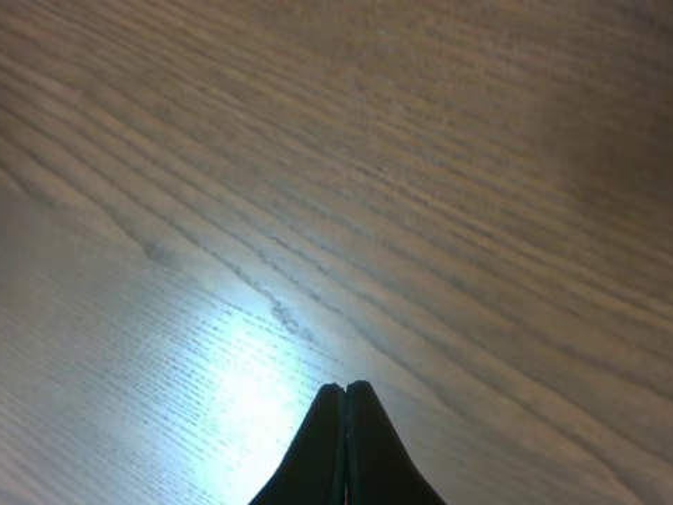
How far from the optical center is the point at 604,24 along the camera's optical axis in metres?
0.191

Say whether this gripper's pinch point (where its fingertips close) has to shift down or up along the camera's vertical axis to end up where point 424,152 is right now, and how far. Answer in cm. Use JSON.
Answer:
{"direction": "up", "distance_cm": 8.1}

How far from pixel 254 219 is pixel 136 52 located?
0.364 ft

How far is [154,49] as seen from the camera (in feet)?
0.785

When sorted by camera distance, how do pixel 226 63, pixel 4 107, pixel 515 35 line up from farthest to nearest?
pixel 4 107 → pixel 226 63 → pixel 515 35

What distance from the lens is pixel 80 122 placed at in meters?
0.254

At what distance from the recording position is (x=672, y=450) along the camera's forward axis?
0.652 feet

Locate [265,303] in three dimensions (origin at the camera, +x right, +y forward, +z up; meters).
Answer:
(-0.037, 0.238, -0.027)

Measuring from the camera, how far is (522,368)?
211 mm

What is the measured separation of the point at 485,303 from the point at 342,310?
6.9 cm

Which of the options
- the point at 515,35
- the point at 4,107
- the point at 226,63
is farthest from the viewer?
the point at 4,107

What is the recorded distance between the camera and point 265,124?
229 millimetres

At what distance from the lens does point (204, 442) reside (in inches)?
10.00

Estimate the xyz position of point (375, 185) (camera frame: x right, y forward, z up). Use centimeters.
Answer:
(1.9, 21.9, 3.2)

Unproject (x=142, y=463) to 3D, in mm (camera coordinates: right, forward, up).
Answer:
(-113, 265, -123)

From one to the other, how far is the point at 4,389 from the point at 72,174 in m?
0.145

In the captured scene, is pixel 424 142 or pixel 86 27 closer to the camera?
pixel 424 142

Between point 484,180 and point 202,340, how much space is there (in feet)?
0.549

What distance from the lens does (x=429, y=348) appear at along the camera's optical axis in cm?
22.0

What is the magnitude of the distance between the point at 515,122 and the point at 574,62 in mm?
34

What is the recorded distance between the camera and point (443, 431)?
222 mm

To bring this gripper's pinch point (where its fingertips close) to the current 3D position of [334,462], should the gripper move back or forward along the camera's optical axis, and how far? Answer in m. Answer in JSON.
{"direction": "back", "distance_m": 0.030}

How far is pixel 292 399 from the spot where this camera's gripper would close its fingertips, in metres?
0.152

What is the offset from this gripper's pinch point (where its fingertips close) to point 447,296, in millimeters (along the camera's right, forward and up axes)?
(53, 121, 13)

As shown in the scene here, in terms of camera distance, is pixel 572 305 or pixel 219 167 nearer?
pixel 572 305

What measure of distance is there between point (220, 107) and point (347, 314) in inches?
4.89

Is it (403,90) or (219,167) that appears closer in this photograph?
(403,90)
